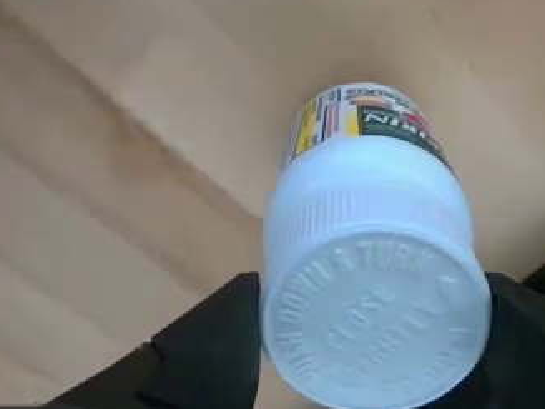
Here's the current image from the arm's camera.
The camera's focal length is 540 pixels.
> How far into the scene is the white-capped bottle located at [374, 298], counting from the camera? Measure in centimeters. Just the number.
9.5
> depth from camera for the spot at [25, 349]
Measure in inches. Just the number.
9.9
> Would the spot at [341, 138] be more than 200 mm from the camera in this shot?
Nope
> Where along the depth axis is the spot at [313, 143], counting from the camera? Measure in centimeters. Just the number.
12.6
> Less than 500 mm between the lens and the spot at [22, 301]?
Yep
